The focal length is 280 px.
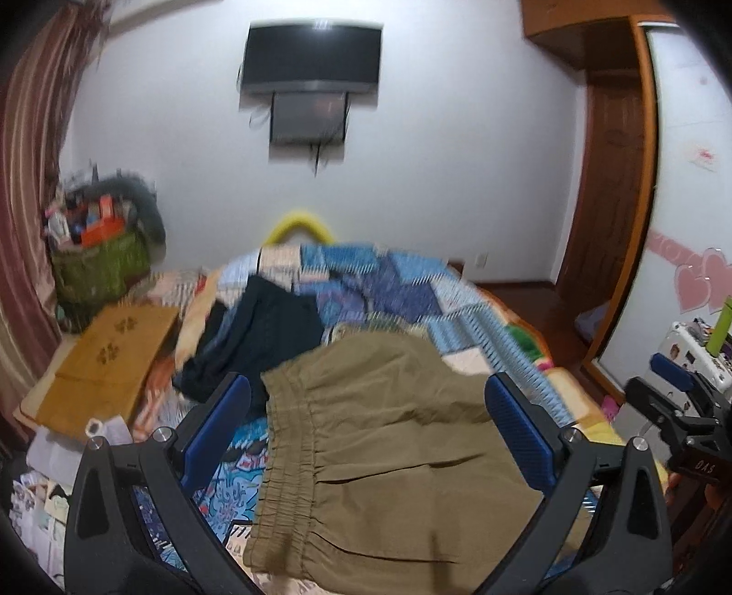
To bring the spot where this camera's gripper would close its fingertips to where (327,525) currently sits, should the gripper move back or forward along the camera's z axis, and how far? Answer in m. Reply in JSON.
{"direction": "forward", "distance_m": 0.051}

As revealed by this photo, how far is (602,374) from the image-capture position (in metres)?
1.05

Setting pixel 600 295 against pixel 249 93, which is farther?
pixel 600 295

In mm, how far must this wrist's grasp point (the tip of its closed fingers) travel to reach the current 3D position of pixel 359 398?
253

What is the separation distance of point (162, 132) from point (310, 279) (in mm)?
1380

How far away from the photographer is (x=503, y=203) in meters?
1.76

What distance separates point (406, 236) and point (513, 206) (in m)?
0.87

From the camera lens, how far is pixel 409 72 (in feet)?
4.06

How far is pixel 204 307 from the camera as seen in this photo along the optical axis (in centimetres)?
66.8

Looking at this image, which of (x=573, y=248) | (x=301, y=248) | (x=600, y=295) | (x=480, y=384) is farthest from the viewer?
(x=573, y=248)

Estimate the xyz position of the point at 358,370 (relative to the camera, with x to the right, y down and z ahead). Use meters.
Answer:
(-0.013, 0.114, 0.412)

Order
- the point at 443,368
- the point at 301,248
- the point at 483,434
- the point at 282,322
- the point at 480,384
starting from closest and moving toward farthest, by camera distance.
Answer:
1. the point at 483,434
2. the point at 480,384
3. the point at 443,368
4. the point at 282,322
5. the point at 301,248

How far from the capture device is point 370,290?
792 millimetres

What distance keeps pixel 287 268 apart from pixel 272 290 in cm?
22.2

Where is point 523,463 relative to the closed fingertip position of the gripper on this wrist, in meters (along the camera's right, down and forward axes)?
(0.054, 0.024, -0.057)

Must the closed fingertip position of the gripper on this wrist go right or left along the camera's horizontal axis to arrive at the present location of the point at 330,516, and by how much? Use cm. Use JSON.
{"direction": "left", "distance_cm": 3.3}

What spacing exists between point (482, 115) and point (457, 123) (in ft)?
0.69

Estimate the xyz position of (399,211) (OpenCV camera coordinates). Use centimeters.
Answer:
(19.0, -50.4, 164.5)

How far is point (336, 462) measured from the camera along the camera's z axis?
245 millimetres

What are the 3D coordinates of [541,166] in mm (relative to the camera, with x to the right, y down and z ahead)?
(1313, -969, 1667)

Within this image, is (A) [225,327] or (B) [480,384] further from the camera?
(A) [225,327]

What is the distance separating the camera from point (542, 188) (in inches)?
69.27

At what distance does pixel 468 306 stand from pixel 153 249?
1.79m

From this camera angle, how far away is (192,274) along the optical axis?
3.141 feet

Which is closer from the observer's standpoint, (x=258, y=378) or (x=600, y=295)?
(x=258, y=378)

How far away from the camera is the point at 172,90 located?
0.98m

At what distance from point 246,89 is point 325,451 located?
1.58 metres
